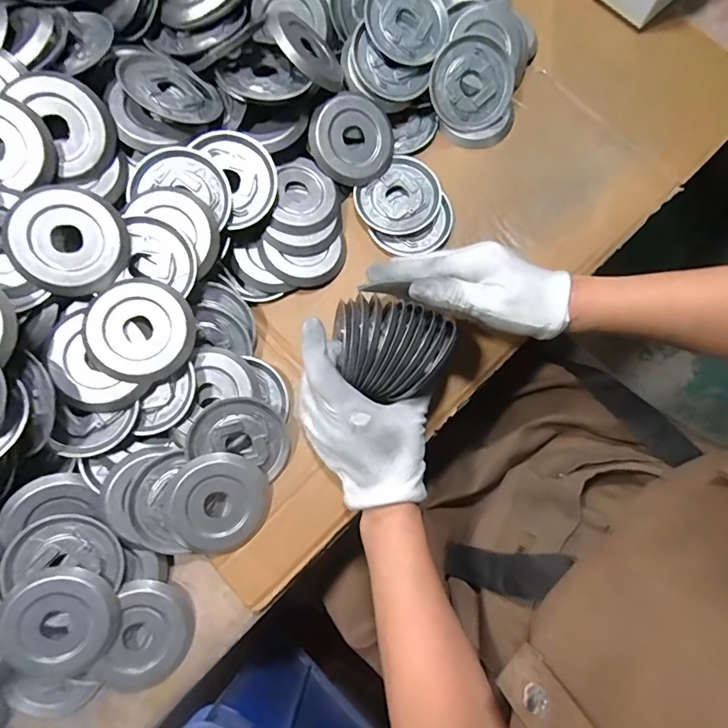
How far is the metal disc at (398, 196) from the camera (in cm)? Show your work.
Edge pixels: (368, 225), (433, 172)
Real size ≈ 8.5 cm
Size in the image = √((433 − 368)² + (225 − 172)²) = 84 px
Focal length ≈ 460 px
Distance from the camera = focal length × real size / size in the image = 460 × 8.5 / 84 = 46.5 cm
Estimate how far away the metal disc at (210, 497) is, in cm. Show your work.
Edge pixels: (164, 503), (271, 502)
Real size ≈ 9.1 cm
Size in the image = √((271 − 164)² + (503 − 502)²) = 107 px
Distance from the camera = focal length × real size / size in the image = 460 × 9.1 / 107 = 39.1 cm
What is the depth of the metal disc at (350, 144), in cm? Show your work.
Edge pixels: (349, 91), (349, 186)
Real size ≈ 9.2 cm
Size in the image = 186 − 91 = 95 px
Distance from the camera = focal length × real size / size in the image = 460 × 9.2 / 95 = 44.5 cm
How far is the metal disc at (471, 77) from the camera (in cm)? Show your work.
Edge pixels: (471, 34), (471, 132)
Real size ≈ 9.9 cm
Size in the image = 132 − 34 = 98 px
Distance from the camera = focal length × real size / size in the image = 460 × 9.9 / 98 = 46.5 cm
